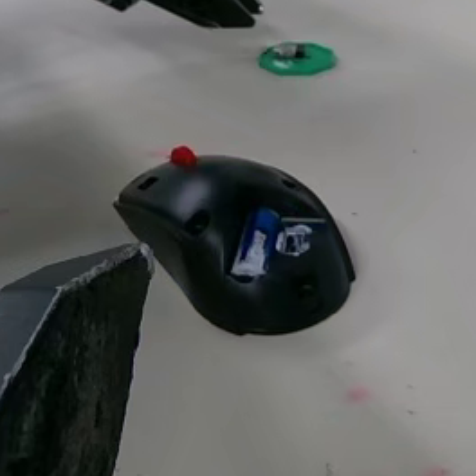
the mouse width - 6 cm.
